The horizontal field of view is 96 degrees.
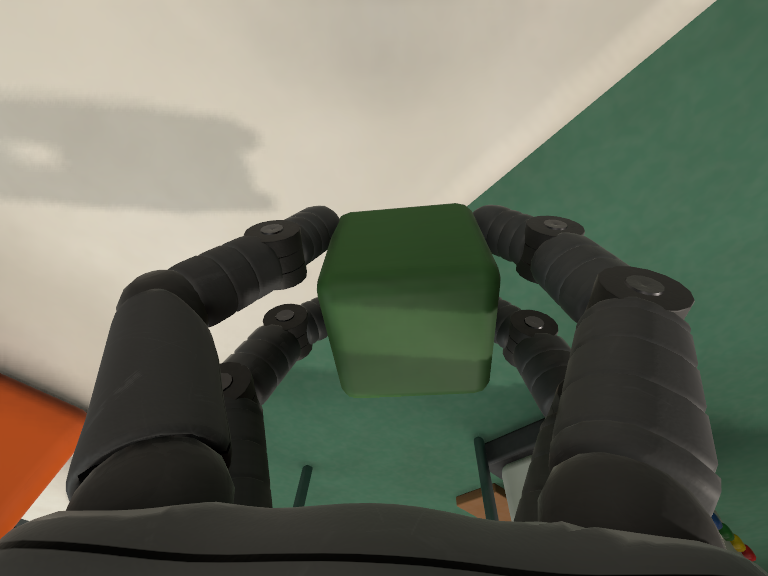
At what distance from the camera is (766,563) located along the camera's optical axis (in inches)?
99.84

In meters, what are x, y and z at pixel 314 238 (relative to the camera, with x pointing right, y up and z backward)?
(-0.022, 0.016, -0.109)

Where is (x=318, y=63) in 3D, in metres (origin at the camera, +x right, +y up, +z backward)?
(-0.032, 0.111, -0.171)

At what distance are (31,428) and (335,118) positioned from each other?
1.287ft

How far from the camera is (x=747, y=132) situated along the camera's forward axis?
0.919m

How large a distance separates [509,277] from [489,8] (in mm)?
1147

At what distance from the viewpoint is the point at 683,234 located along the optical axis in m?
1.095

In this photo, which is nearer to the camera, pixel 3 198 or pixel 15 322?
pixel 3 198

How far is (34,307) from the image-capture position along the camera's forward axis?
0.281 meters

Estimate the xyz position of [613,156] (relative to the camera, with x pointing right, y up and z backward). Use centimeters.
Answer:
(64.4, 36.9, -97.3)

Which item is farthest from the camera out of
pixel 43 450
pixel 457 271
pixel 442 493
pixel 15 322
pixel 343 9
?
pixel 442 493

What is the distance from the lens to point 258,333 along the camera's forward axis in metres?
0.119

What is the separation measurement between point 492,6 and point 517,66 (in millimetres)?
28

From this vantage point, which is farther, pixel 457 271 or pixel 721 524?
pixel 721 524

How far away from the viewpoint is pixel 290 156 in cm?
19.9

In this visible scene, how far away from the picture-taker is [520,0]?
153 millimetres

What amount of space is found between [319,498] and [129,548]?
8.985 feet

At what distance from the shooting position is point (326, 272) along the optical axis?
9.3 centimetres

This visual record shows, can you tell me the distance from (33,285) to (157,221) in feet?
0.440

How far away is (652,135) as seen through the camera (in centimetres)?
93.6

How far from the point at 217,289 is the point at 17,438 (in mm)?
386

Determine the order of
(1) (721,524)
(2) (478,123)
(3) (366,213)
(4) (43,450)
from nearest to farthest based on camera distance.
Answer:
(3) (366,213) → (2) (478,123) → (4) (43,450) → (1) (721,524)
